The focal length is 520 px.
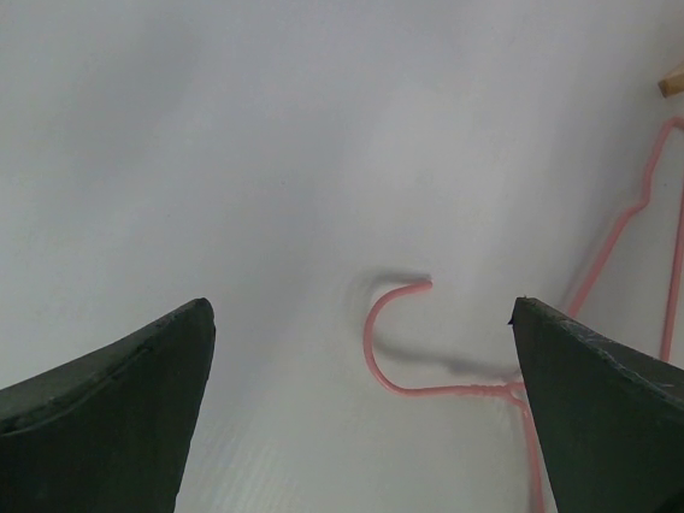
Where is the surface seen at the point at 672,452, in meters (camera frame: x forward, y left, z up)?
(0.070, -0.046, -0.027)

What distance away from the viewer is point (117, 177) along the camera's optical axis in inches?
8.40

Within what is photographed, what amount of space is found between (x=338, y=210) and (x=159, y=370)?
0.148 metres

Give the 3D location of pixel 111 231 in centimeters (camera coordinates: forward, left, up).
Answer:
(21.2, 9.2, 1.0)

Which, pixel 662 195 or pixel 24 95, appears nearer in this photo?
pixel 24 95

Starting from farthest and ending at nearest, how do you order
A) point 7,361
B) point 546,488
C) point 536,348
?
1. point 546,488
2. point 7,361
3. point 536,348

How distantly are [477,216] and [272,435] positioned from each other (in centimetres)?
15.2

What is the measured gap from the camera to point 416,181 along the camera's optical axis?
0.263 metres

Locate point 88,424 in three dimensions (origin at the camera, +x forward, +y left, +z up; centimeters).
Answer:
(8.5, 4.0, -2.7)

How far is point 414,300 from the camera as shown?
0.263m

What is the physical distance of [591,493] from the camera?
3.79 inches

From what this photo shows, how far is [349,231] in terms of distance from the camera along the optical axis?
9.83 inches

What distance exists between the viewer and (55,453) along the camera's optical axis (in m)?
0.076

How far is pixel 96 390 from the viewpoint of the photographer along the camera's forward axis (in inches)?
3.44

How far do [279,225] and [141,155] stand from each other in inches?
2.54

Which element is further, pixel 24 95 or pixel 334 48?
pixel 334 48

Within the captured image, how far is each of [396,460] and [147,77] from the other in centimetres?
21.1

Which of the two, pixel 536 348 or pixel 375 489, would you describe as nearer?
pixel 536 348

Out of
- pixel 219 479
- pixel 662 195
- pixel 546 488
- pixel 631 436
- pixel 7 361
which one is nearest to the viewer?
pixel 631 436

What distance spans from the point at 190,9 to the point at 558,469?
8.72 inches

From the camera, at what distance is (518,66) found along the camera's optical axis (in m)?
0.288

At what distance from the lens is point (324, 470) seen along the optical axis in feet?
0.803

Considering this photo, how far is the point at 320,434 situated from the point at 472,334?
0.095m
